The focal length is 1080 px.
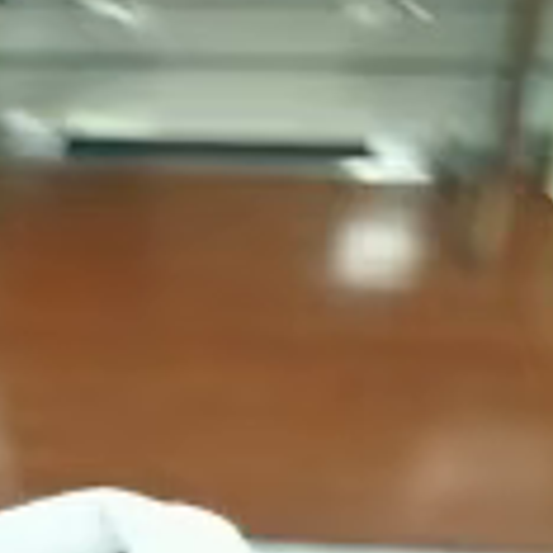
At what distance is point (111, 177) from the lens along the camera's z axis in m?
1.18

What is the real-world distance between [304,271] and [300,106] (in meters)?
0.25

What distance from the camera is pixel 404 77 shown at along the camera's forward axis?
1.19 meters

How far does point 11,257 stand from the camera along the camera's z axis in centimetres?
103.0

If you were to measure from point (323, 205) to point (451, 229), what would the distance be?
0.13 meters

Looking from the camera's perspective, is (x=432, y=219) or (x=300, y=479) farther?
(x=432, y=219)

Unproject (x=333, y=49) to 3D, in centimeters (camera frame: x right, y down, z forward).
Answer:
(5.7, -23.6, 117.2)

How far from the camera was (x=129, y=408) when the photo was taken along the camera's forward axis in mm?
847

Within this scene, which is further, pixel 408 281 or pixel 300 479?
pixel 408 281

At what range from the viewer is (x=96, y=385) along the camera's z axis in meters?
0.87

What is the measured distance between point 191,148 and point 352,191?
19.3 centimetres

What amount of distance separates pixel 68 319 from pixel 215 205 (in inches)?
9.72

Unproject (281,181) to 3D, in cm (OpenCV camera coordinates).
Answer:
(0.4, -10.0, 118.0)

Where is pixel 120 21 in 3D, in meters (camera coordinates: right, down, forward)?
(-0.165, -0.269, 1.156)

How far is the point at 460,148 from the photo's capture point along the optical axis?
1231 mm

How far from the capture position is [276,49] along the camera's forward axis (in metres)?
1.17

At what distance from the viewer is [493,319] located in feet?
3.22

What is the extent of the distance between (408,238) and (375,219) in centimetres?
4.6

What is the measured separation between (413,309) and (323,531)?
11.61 inches

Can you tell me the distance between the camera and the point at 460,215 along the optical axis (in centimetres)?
113.8

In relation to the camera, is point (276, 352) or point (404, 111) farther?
point (404, 111)
